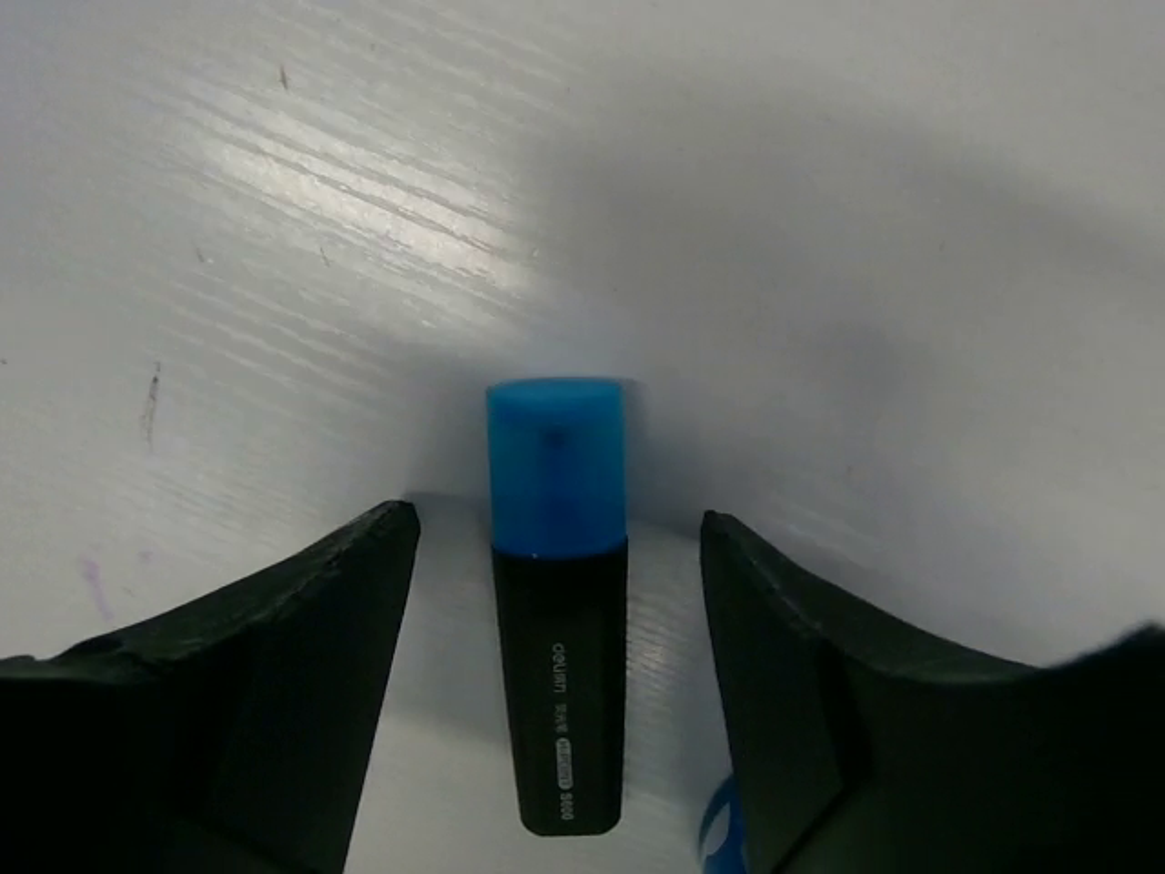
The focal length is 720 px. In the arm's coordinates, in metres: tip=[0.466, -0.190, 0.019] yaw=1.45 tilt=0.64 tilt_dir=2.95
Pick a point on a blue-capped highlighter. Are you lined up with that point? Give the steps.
Blue-capped highlighter: at (559, 638)
Going straight down, the gripper lands at: (553, 523)
Error right in the image: about 0.001 m
Error up in the image: about -0.020 m
Image right, in the arm's axes = (cos(yaw), sin(yaw)) = (cos(1.45), sin(1.45)) = (0.121, 0.993)
Image up, in the arm's axes = (-sin(yaw), cos(yaw)) = (-0.993, 0.121)
Move = error right * image right + error up * image up = 0.001 * (0.121, 0.993) + (-0.020) * (-0.993, 0.121) = (0.020, -0.001) m
New position = tip + move = (0.466, -0.190) + (0.020, -0.001) = (0.486, -0.191) m
Length of the move = sqrt(0.020^2 + (-0.001)^2) = 0.02002 m
Lined up (within 0.02 m)? 0.02002 >= 0.02, so no
